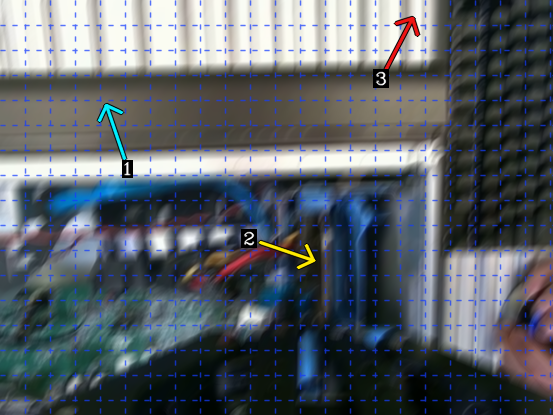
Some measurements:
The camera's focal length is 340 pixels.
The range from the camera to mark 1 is 14.5 centimeters.
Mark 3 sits 31.2 centimeters from the camera.
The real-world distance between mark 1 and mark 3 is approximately 29.2 centimeters.
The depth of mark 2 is 17.8 centimeters.
